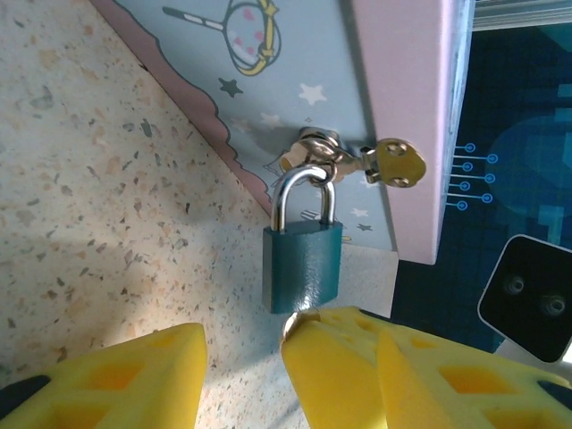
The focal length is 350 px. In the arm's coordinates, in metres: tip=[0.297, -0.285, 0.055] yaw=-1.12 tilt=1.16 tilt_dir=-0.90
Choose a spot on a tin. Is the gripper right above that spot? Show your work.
Tin: pixel (295, 54)
Where the gripper would land: (164, 305)
Offset right in the picture ≈ -0.002 m
Offset up in the picture ≈ 0.071 m
Picture right, in the arm's axes = (cos(yaw), sin(yaw)) = (cos(-1.12), sin(-1.12)) = (0.436, -0.900)
Picture up, in the arm's axes = (-sin(yaw), cos(yaw)) = (0.900, 0.436)
Move = offset right * picture right + offset up * picture up = -0.002 * (0.436, -0.900) + 0.071 * (0.900, 0.436) = (0.063, 0.033) m
New position = tip + move = (0.297, -0.285) + (0.063, 0.033) = (0.360, -0.252) m
Distance to move = sqrt(0.063^2 + 0.033^2) = 0.071 m
Lined up (within 0.02 m)? 0.071 >= 0.02, so no
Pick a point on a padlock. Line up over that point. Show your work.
Padlock: pixel (302, 264)
Where the gripper would land: (164, 305)
Offset right in the picture ≈ 0.010 m
Offset up in the picture ≈ 0.018 m
Picture right, in the arm's axes = (cos(yaw), sin(yaw)) = (cos(-1.12), sin(-1.12)) = (0.436, -0.900)
Picture up, in the arm's axes = (-sin(yaw), cos(yaw)) = (0.900, 0.436)
Move = offset right * picture right + offset up * picture up = 0.010 * (0.436, -0.900) + 0.018 * (0.900, 0.436) = (0.021, -0.001) m
New position = tip + move = (0.297, -0.285) + (0.021, -0.001) = (0.318, -0.286) m
Distance to move = sqrt(0.021^2 + (-0.001)^2) = 0.021 m
Lined up to begin with (within 0.02 m)? 0.021 >= 0.02, so no
